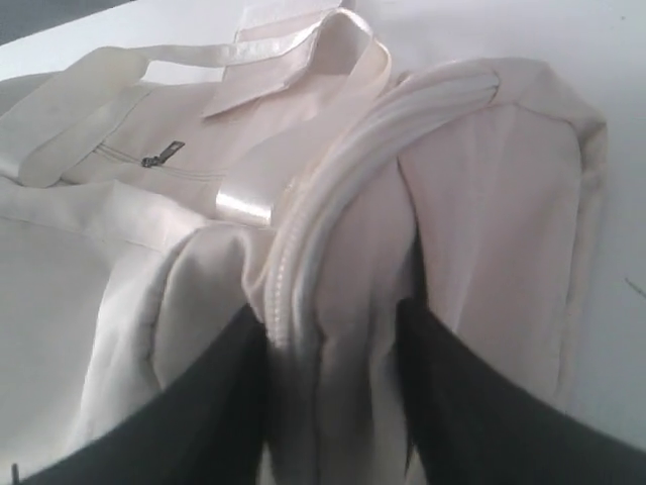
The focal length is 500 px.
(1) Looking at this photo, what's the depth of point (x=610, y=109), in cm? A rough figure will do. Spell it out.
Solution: Twenty-seven centimetres.
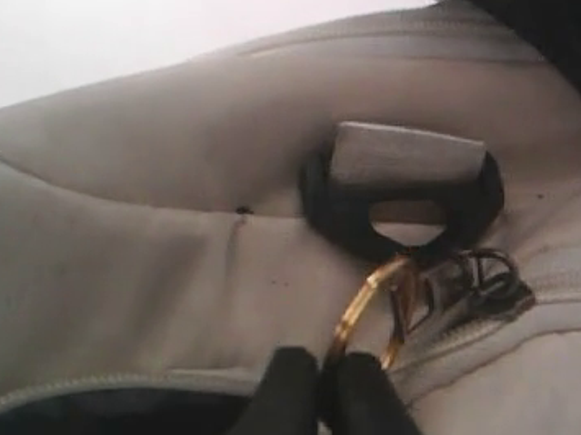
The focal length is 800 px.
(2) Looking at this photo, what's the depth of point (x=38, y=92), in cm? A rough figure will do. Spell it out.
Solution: Thirty-six centimetres.
